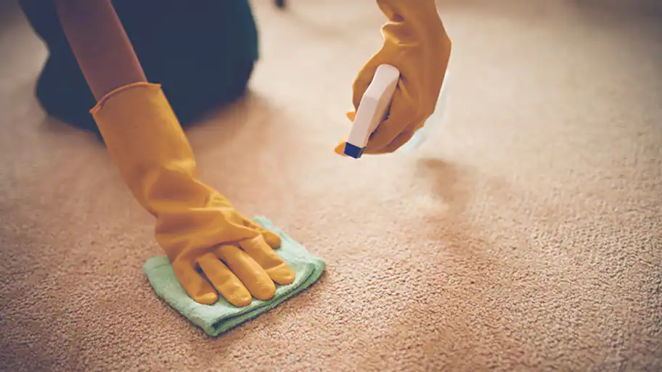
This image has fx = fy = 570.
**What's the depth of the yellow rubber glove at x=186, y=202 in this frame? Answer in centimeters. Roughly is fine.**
63 centimeters

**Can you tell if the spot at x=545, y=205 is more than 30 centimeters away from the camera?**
yes

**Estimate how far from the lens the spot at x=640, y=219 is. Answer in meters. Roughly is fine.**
0.67 meters

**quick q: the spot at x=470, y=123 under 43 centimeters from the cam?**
no

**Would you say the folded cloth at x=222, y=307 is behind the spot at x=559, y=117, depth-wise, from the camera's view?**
no

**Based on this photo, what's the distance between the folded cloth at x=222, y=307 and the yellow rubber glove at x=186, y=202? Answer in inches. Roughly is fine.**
5 inches

